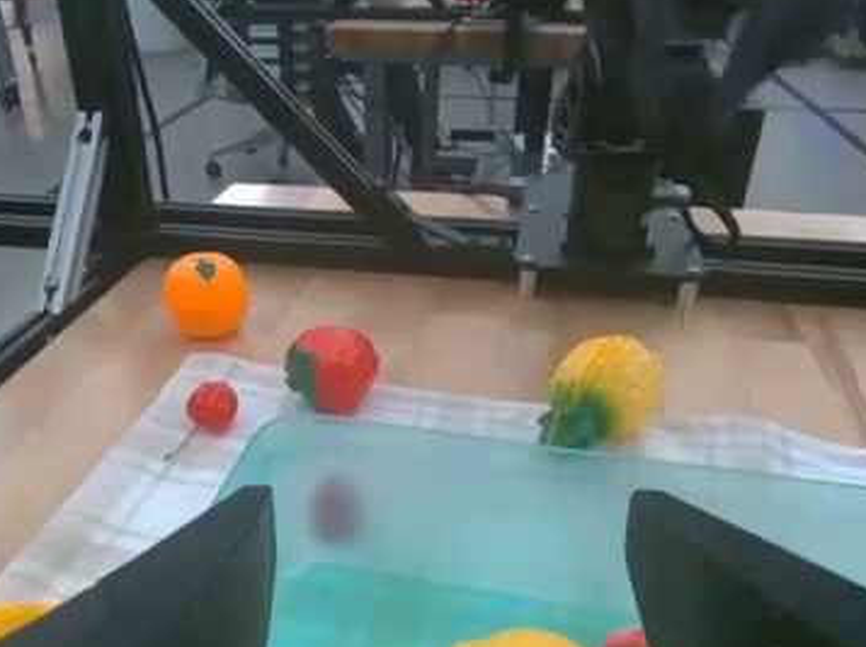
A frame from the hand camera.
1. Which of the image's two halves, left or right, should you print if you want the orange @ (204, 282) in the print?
left
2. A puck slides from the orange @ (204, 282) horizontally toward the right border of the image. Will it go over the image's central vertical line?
yes
